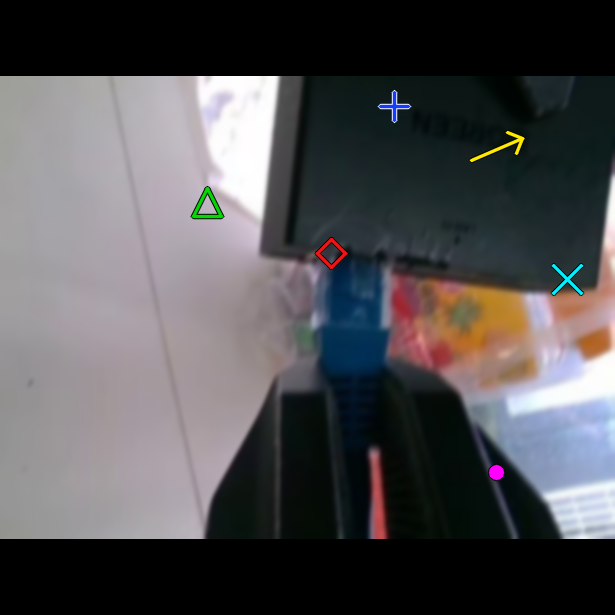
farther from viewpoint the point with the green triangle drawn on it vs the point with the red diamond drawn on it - The point with the green triangle drawn on it.
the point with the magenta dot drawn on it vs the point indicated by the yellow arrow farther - The point indicated by the yellow arrow.
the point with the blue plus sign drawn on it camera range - 4 in.
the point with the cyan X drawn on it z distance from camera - 4 in.
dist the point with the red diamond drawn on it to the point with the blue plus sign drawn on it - 1 in.
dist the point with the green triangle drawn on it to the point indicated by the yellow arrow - 12 in.
